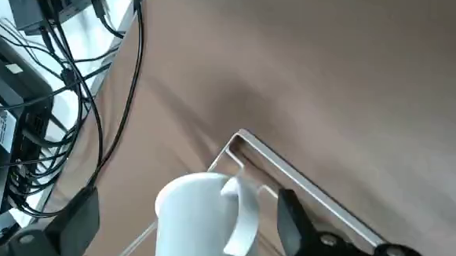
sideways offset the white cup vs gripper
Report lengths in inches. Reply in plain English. Seen from the wrist camera, the white cup is offset from the fingertips by 0.3 inches to the right.
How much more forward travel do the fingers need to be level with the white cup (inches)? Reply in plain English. The fingertips would come level with the white cup after a forward move of 1.3 inches.
